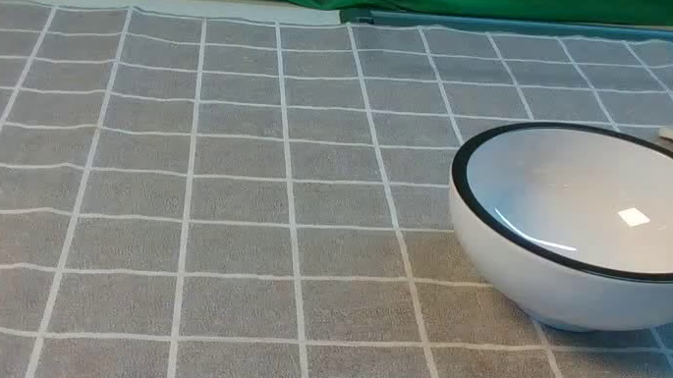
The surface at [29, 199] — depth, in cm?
39.1 cm
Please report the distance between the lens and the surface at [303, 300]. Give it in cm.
35.3 cm
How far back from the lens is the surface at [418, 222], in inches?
16.1 in
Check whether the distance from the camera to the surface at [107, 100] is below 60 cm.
yes
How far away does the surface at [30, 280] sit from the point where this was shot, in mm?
345 mm
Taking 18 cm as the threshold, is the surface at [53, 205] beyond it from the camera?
yes
